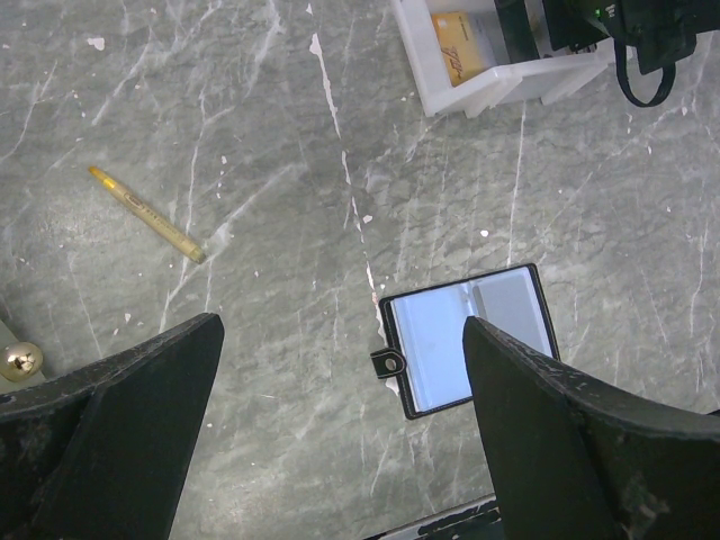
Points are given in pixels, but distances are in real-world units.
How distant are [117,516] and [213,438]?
26.4 cm

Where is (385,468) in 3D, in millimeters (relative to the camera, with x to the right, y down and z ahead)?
(22, 160, 359)

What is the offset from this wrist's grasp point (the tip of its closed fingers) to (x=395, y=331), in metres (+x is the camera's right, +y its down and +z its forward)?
(0.029, 0.030, 0.222)

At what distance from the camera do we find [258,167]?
1.208 feet

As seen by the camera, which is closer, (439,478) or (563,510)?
(563,510)

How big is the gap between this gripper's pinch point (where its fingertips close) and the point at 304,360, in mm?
217

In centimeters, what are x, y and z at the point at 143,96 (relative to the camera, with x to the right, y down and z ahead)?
(-17.5, -14.3, 35.4)

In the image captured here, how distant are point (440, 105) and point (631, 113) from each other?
24.9cm

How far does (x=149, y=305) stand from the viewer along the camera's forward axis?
0.334m

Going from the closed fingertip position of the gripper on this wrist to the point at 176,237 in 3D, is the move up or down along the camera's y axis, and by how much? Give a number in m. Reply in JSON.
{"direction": "up", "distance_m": 0.046}

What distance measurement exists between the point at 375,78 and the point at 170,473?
0.379 meters

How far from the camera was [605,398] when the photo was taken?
7.9 cm

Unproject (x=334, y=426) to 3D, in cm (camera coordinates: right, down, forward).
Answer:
(-2.0, 12.4, 35.4)

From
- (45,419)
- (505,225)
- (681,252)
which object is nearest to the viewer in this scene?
(45,419)

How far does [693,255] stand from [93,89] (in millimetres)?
593

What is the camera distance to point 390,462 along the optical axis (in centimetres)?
36.1

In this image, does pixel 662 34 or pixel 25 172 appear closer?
pixel 662 34

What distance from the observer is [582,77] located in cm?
39.6

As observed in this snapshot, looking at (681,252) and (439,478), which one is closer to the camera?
(439,478)

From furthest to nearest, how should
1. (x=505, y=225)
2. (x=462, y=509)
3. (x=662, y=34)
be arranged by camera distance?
(x=505, y=225) > (x=462, y=509) > (x=662, y=34)

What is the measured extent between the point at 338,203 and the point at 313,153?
1.90 inches

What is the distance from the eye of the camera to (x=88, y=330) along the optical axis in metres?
0.322

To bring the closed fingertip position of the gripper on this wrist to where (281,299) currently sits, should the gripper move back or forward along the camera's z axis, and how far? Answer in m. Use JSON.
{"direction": "forward", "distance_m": 0.208}

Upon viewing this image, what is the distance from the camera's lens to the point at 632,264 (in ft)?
1.457

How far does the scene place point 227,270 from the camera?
351 mm

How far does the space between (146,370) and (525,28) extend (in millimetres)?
417

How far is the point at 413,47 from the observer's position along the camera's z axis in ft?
1.221
